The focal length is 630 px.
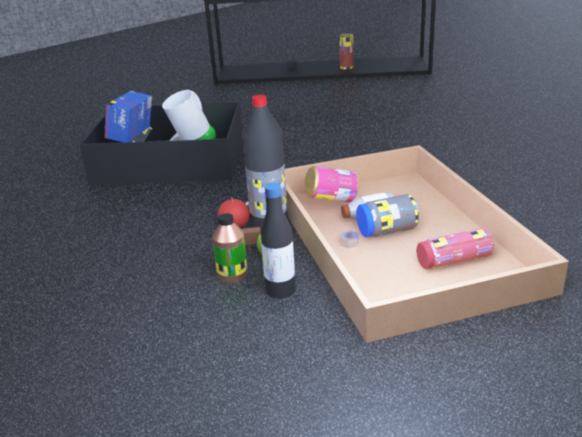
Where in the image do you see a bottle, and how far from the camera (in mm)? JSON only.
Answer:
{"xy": [277, 246], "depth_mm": 1176}

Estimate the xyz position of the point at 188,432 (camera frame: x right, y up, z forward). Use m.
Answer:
(-0.154, -0.323, 0.952)

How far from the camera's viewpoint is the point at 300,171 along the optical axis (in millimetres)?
1587

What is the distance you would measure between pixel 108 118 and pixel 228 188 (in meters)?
0.39

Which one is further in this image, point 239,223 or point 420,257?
point 239,223

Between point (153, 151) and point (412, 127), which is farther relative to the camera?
point (412, 127)

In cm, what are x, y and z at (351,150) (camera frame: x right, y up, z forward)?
(17.6, 20.0, 185.2)

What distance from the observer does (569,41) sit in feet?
9.06

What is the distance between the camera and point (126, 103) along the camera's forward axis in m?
1.75

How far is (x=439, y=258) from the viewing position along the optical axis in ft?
4.12

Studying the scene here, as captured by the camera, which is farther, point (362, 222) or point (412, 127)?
point (412, 127)

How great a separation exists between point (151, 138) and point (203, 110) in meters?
0.19

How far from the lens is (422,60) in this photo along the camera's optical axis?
257.5 cm

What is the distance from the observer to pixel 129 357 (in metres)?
1.11

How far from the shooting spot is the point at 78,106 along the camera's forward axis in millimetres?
2351

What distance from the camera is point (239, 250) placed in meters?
1.27

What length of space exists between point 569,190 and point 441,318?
2.122 feet

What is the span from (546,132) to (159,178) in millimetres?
1144
